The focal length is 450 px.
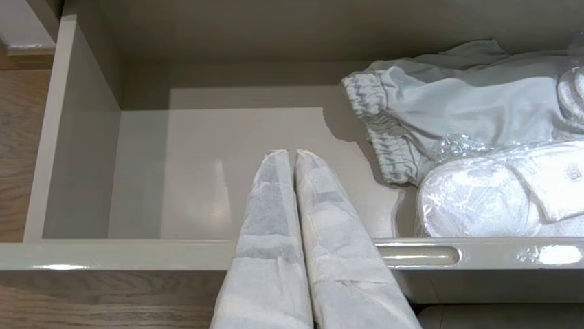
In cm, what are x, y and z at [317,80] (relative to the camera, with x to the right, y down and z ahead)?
(3.2, -10.7, 59.2)

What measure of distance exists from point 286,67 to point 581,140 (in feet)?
1.163

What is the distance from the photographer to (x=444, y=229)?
1.558 feet

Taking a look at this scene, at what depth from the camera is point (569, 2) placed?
0.502 metres

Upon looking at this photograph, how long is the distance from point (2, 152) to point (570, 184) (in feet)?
3.387

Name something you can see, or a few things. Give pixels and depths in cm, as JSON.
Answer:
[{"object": "slim handle notch", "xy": [418, 255], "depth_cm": 29.1}]

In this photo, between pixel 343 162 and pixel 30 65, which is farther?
pixel 30 65

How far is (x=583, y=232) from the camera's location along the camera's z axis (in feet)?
1.632

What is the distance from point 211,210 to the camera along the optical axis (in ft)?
1.679

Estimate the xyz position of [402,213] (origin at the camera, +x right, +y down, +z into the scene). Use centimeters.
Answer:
(12.5, 5.6, 52.6)

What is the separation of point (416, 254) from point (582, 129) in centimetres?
36.7

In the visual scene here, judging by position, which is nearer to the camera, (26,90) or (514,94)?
(514,94)

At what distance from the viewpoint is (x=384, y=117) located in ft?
1.704

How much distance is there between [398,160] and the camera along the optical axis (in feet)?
1.732

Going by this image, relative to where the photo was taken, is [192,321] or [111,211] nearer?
[111,211]

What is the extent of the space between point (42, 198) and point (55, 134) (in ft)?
0.188

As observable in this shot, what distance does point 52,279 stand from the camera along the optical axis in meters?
0.293

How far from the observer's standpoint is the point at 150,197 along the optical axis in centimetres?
51.2
